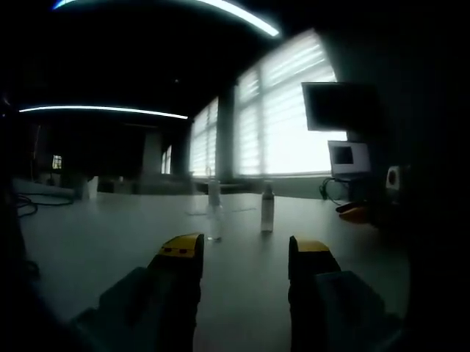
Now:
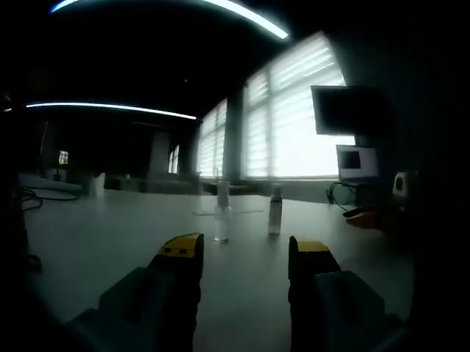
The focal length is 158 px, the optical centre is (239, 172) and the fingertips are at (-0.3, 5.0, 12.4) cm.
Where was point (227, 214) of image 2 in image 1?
[219, 213]
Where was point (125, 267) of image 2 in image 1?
[123, 268]
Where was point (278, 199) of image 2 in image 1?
[270, 196]
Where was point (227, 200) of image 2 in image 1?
[218, 199]
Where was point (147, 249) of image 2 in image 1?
[143, 251]
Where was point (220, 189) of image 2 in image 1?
[211, 188]
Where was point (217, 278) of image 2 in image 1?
[214, 277]
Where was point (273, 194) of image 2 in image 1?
[264, 192]
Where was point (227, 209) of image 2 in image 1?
[218, 208]
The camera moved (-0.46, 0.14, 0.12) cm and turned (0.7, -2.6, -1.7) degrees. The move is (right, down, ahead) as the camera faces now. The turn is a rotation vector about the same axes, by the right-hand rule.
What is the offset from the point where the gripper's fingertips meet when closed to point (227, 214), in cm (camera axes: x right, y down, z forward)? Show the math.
In image 1: (219, 213)
Lens distortion: small
Corrected for the turn = (219, 213) rotated by (-0.7, 2.6, 1.7) degrees = (225, 214)
Disparity in x = 225 − 227 = -2 px, too small to triangulate
Depth by eye ≈ 30.1 cm
Right of the camera ≈ -2.4 cm
Down from the camera ≈ 8.3 cm
Offset = (right, down, depth) − fingertips = (-2.4, 8.3, 30.1) − (-0.3, 5.0, 12.4) = (-2.1, 3.3, 17.7) cm
Would closing now pinch that exact spot? no
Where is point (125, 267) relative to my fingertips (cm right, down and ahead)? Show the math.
In image 1: (123, 268)
Lens distortion: too large to triangulate
Depth by eye ≈ 14.3 cm
Right of the camera ≈ -15.7 cm
Down from the camera ≈ 13.1 cm
Offset = (right, down, depth) − fingertips = (-15.7, 13.1, 14.3) − (-0.3, 5.0, 12.4) = (-15.4, 8.1, 1.9) cm
Would closing now pinch that exact spot? no
